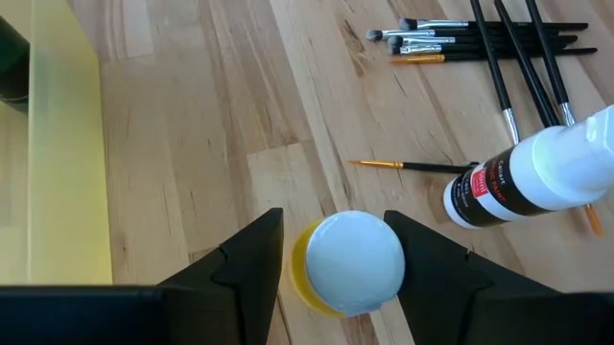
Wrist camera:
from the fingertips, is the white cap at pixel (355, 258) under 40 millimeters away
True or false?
true
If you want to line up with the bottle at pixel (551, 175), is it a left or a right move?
right
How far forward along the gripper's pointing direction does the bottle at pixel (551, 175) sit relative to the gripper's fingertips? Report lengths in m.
0.016 meters
